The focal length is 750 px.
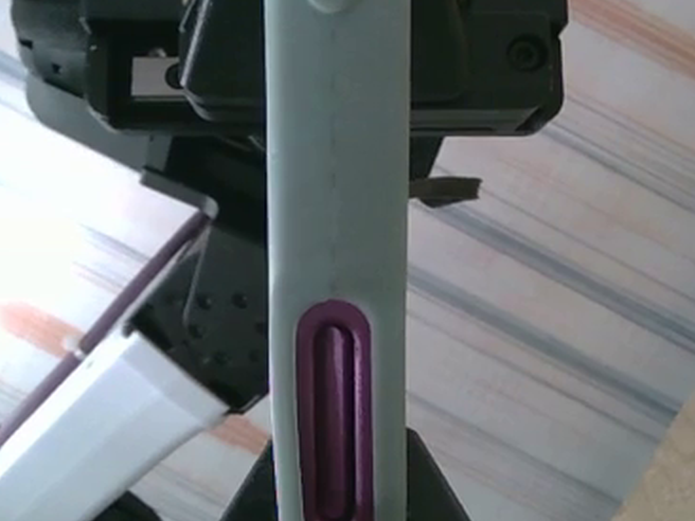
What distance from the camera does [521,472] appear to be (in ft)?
2.484

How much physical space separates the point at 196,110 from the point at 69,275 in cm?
64.8

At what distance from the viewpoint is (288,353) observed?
0.227ft

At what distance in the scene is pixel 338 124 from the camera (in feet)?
0.216

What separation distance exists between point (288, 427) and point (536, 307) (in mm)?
676

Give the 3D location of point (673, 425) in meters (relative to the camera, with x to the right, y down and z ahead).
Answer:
(0.285, 0.143, 0.663)

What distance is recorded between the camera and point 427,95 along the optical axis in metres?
0.143

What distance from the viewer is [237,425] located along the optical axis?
767 millimetres

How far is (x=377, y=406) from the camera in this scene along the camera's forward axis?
0.228 ft

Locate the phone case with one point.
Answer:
(338,199)

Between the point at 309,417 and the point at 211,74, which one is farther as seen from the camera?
the point at 211,74

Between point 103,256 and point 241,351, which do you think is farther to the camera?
point 103,256

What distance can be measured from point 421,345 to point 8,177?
438 millimetres

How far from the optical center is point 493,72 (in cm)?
14.5

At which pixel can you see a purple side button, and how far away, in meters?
(338, 419), 0.071 meters

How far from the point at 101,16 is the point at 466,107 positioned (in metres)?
0.076

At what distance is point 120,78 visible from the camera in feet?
0.514

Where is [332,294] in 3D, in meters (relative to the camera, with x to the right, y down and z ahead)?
(-0.001, 0.003, 0.068)
